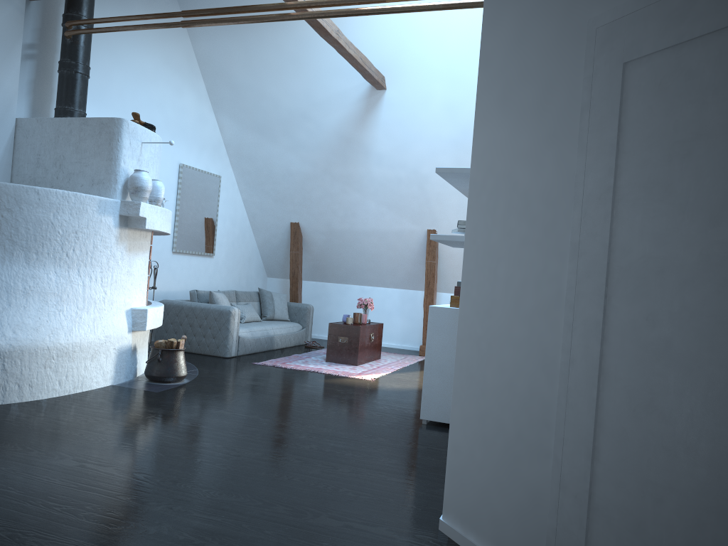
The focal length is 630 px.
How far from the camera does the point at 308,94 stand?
8412mm

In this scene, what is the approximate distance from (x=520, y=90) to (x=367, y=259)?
7422 millimetres

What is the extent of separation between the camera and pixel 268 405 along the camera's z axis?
16.8ft

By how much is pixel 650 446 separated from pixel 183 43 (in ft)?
26.3

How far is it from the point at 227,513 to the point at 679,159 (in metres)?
2.30

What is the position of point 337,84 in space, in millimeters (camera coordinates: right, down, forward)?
(-346, -2441, 8184)

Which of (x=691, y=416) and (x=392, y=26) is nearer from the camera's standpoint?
(x=691, y=416)

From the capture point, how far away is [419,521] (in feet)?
9.55

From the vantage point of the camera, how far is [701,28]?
1.80m

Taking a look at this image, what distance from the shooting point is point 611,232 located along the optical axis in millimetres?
2059

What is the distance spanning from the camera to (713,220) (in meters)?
1.73

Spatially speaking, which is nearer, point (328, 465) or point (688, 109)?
point (688, 109)

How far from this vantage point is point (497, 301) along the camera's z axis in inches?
102

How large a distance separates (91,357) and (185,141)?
420 cm

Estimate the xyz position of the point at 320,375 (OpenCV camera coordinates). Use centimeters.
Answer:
(-46, 111, 680)

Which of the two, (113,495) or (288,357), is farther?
(288,357)

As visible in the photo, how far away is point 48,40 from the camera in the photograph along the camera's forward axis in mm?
6319

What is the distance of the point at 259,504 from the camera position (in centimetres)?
296

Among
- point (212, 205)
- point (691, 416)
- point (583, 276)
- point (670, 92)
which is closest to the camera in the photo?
point (691, 416)

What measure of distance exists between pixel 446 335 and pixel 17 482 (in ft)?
9.79

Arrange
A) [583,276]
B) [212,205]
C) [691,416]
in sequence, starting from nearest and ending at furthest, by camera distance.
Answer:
[691,416]
[583,276]
[212,205]

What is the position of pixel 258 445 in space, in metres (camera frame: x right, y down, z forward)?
(-0.66, 1.08, 3.94)

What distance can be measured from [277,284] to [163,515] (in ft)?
26.9
